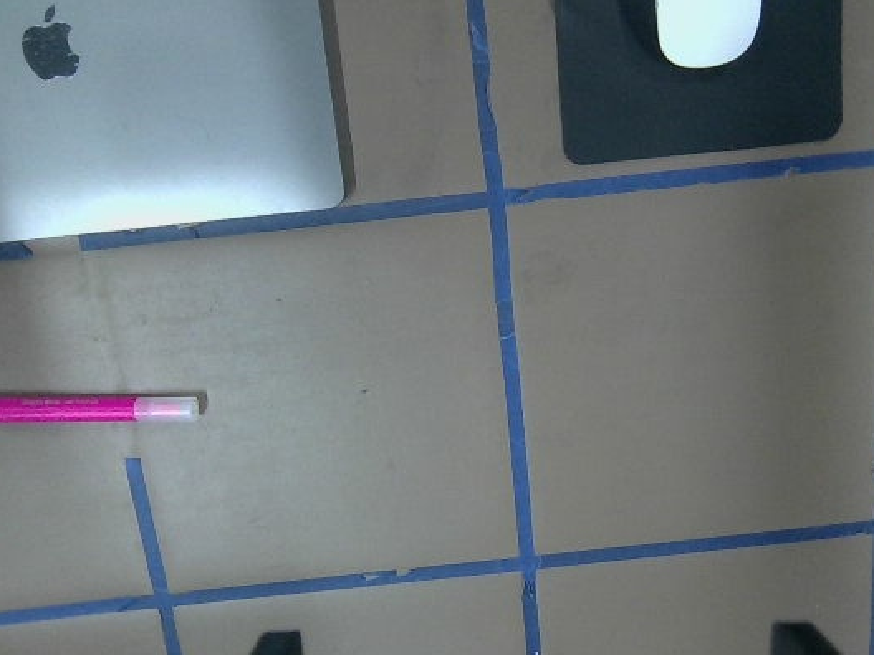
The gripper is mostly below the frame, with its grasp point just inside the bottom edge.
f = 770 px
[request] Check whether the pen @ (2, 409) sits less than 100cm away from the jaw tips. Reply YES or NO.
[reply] YES.
